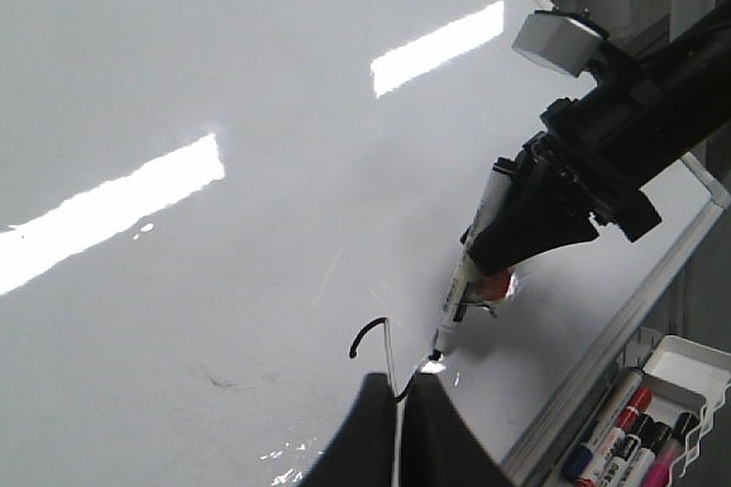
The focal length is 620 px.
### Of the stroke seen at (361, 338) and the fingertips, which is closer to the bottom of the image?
the fingertips

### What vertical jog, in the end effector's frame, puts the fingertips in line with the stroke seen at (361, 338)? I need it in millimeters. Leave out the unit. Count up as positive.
-118

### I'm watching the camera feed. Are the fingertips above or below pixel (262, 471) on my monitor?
above

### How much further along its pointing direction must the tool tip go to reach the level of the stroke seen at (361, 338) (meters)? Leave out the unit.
0.239

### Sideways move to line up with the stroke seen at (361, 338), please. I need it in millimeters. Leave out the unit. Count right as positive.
-20

